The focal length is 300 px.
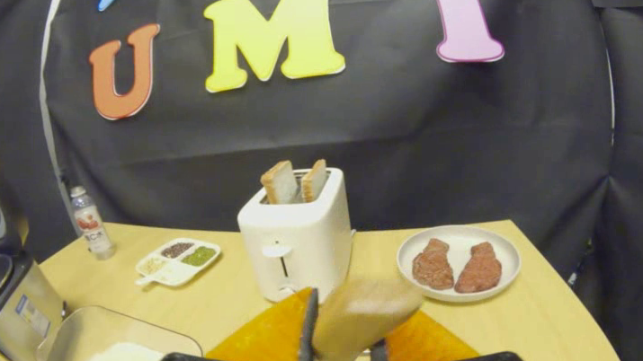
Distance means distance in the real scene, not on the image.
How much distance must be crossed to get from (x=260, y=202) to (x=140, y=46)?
72.1 centimetres

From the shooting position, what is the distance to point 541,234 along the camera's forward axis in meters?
0.63

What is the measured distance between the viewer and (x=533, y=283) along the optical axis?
0.33 metres

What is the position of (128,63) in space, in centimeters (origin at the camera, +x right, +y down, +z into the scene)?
(-60.4, -40.4, 67.4)

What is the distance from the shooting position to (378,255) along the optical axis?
0.51 m

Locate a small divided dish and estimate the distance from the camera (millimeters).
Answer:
(177, 261), 518 millimeters

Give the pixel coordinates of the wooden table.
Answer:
(551, 333)

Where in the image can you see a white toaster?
[296, 239]

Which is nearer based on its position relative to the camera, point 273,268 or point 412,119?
point 273,268

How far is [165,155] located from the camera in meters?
0.73

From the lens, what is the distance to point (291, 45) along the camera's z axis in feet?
2.05

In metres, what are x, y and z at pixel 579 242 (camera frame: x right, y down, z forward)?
(0.804, 0.228, 0.615)

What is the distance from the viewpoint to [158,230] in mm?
713

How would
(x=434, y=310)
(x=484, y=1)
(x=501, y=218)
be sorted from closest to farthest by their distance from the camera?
(x=434, y=310) < (x=484, y=1) < (x=501, y=218)

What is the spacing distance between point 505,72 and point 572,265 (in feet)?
2.43

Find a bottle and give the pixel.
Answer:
(89, 222)

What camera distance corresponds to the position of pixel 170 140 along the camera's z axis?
0.72 meters

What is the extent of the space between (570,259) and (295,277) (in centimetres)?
89.2

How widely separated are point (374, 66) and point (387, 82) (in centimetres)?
4.9

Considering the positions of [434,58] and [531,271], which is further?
[434,58]

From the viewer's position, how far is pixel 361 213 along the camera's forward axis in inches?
27.41

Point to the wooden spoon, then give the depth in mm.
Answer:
[359, 319], 82 mm
